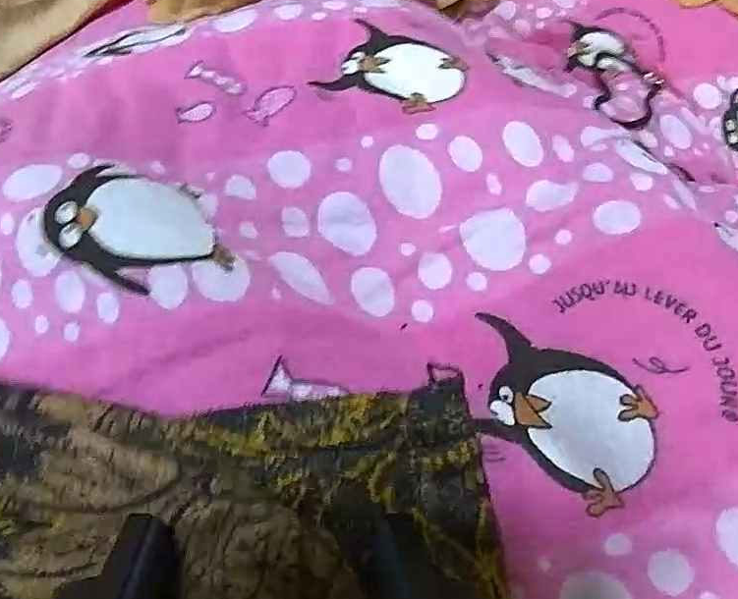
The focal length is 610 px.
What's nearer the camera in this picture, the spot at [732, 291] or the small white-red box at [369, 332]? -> Not in frame.
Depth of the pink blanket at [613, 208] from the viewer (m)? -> 0.159 meters.
